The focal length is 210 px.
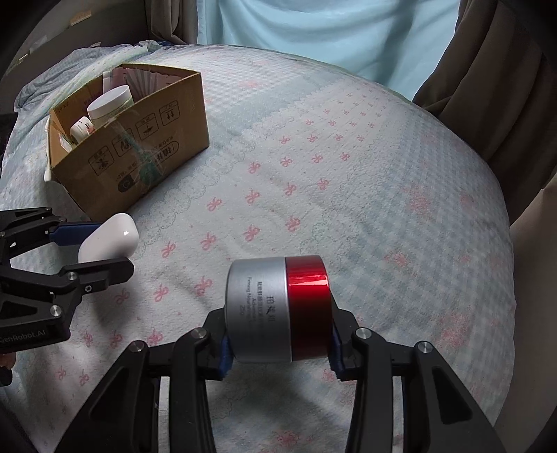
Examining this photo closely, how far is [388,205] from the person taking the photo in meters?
0.20

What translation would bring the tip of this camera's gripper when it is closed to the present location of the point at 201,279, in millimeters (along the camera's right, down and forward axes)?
(-59, -4, 21)

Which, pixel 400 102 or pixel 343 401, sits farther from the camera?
pixel 400 102

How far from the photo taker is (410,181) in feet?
0.74

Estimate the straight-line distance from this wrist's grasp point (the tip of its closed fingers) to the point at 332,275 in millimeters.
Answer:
50

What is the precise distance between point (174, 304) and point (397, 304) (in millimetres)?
172

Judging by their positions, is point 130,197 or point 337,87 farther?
point 337,87

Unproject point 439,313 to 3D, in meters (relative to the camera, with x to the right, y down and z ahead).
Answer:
(0.145, 0.069, 0.143)

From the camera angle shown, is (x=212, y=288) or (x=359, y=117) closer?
(x=212, y=288)

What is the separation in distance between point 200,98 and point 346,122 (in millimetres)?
209

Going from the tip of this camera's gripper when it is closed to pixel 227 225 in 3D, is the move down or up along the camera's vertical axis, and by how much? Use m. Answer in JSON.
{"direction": "up", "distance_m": 0.045}

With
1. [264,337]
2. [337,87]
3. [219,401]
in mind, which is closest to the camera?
[264,337]

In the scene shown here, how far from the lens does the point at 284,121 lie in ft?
0.85

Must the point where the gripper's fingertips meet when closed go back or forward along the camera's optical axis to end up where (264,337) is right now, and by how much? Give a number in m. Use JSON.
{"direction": "back", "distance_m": 0.052}

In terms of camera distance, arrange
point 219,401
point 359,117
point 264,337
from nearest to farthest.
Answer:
point 264,337
point 219,401
point 359,117

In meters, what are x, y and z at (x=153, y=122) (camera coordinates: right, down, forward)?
(-0.111, -0.101, 0.147)

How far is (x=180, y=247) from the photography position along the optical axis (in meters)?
0.16

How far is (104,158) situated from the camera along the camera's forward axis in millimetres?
124

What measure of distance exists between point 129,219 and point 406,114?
488mm

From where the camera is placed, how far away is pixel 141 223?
0.559ft

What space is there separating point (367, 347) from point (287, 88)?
404 millimetres

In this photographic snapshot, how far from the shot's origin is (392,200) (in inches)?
8.02

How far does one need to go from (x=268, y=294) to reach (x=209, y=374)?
39mm

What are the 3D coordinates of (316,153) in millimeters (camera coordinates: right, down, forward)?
(43, -95, 229)

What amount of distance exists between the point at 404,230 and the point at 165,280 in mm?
219

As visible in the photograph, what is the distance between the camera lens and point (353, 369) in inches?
2.44

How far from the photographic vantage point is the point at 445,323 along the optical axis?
13.8 centimetres
